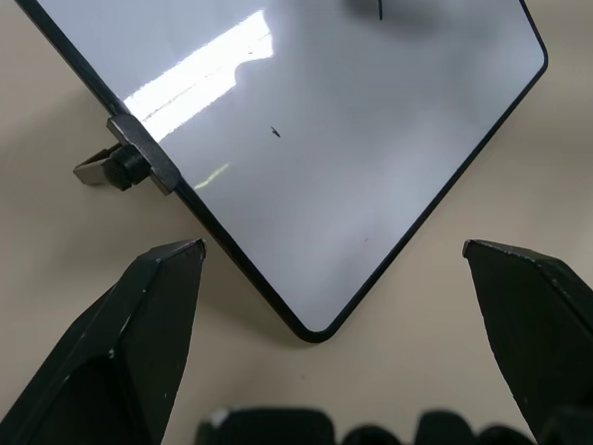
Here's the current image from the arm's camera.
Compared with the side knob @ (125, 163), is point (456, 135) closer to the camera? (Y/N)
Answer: N.
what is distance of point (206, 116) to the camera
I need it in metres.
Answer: 0.152 m or so.
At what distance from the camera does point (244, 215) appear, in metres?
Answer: Roughly 0.158 m from the viewpoint.
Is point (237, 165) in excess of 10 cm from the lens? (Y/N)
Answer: Y.
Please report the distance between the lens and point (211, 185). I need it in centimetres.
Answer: The camera is 15.2 cm from point (211, 185).
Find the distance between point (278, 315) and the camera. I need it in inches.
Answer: Somewhere near 7.2 in.
